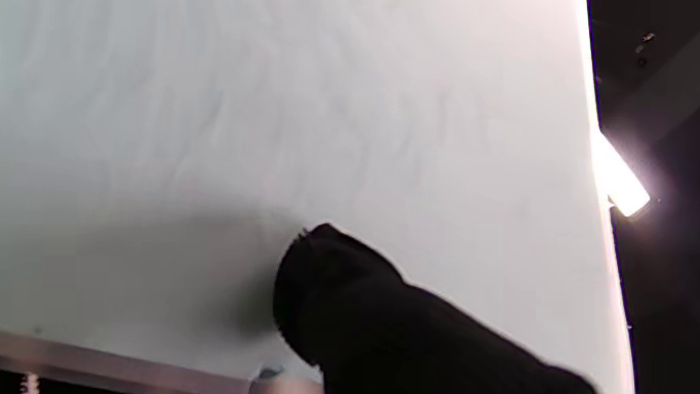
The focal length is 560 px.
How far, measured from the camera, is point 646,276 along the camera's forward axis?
7.534 ft

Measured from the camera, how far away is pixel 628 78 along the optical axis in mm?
2780

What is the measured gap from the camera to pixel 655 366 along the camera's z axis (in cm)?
208.2

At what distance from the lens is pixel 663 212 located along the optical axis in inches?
94.19

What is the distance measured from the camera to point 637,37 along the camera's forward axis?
9.058ft

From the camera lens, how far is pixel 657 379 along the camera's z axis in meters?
2.055
